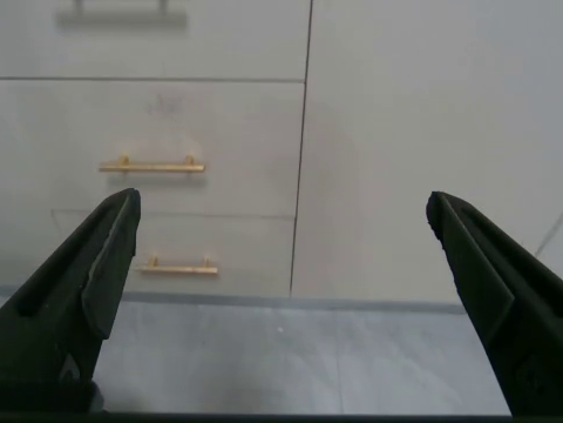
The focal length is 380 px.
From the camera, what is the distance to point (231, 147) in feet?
1.772

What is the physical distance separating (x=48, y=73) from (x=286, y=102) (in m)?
0.301

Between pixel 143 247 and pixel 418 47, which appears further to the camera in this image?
pixel 143 247

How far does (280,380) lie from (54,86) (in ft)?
2.028

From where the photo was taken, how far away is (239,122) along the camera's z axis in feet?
1.685

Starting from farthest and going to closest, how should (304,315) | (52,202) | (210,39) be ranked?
(304,315) > (52,202) > (210,39)

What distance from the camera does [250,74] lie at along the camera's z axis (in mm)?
468

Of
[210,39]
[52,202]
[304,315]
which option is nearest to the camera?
[210,39]

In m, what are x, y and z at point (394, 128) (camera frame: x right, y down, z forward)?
(0.153, -0.112, 0.529)

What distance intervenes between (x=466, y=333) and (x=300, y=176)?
538 mm

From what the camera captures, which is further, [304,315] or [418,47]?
[304,315]

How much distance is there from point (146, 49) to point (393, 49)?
291 millimetres

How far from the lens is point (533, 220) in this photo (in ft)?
2.169

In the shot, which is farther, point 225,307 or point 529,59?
point 225,307

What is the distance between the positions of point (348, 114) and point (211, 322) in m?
0.527

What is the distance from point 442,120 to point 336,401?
51.6cm

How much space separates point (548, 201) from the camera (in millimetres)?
632

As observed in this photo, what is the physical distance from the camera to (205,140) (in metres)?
0.531

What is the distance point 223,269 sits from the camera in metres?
0.743

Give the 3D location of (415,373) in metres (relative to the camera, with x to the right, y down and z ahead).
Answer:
(0.259, 0.313, 0.755)

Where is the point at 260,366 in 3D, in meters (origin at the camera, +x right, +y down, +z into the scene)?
(-0.041, 0.303, 0.747)

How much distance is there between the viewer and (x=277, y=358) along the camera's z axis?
759mm

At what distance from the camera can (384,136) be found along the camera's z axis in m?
0.537
